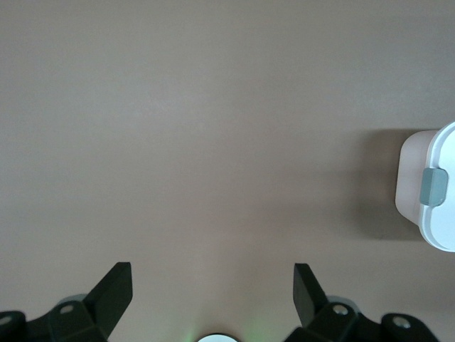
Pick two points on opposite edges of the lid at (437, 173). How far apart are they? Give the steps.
Real span ≈ 20.5 cm
Endpoints: (437, 133), (437, 247)
Apparent span = 247 - 133 = 114 px
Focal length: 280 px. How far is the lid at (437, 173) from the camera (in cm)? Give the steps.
Depth = focal length × real span / apparent span = 280 × 20.5 / 114 = 50.4 cm
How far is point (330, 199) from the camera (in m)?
0.64
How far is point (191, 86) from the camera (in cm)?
61.5
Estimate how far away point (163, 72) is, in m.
0.61
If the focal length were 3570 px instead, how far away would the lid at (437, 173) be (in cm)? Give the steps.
Depth = focal length × real span / apparent span = 3570 × 20.5 / 114 = 642.0 cm
